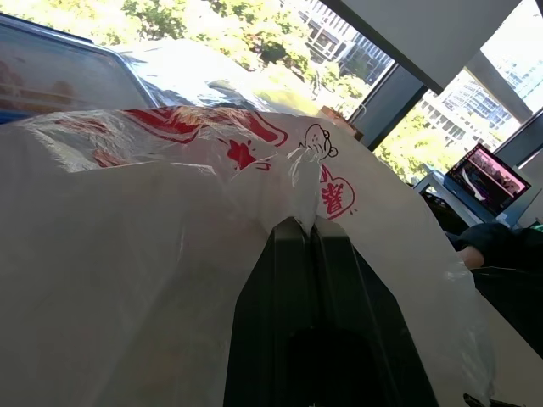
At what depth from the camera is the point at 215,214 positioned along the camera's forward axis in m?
0.109

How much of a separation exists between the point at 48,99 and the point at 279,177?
9.36 inches

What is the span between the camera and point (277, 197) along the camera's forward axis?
0.103 metres

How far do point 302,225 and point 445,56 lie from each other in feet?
3.674

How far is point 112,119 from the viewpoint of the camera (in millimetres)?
137

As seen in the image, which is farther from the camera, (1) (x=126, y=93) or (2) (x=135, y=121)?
(1) (x=126, y=93)

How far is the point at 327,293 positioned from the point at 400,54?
99.2 centimetres

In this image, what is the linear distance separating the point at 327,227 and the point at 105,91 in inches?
12.18

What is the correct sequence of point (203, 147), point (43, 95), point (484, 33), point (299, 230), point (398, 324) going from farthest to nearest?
point (484, 33) > point (43, 95) > point (203, 147) > point (299, 230) > point (398, 324)

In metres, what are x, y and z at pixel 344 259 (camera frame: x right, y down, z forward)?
(0.016, 0.012, 0.072)

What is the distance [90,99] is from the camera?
0.961ft

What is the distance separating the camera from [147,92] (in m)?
0.371

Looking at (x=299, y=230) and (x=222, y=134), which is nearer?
(x=299, y=230)

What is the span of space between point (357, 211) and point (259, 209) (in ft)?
0.208

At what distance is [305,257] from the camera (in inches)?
2.98

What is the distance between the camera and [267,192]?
0.108 m

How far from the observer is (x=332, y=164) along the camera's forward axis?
16.4 centimetres

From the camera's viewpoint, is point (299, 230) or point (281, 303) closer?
point (281, 303)

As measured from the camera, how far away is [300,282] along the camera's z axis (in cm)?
6.8

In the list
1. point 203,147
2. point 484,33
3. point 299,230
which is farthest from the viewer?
point 484,33

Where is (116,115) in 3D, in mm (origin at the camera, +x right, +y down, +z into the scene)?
(-65, -38, 142)

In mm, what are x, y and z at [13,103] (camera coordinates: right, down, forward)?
(-170, -67, 222)
